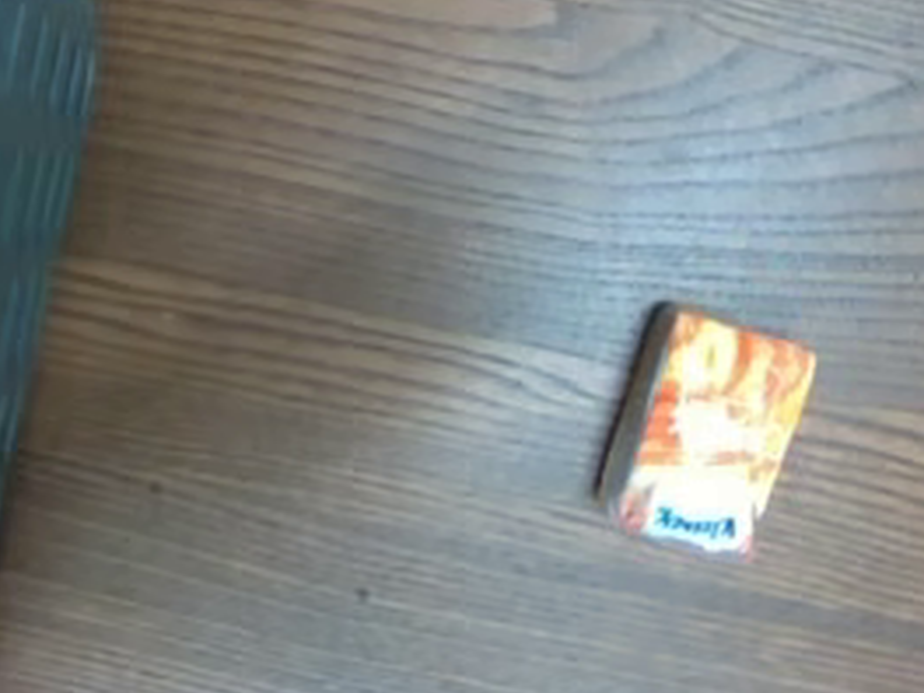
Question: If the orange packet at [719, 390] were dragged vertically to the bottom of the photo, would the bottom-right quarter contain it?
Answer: yes

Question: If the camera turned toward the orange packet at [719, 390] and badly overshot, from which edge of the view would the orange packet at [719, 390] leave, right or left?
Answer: left

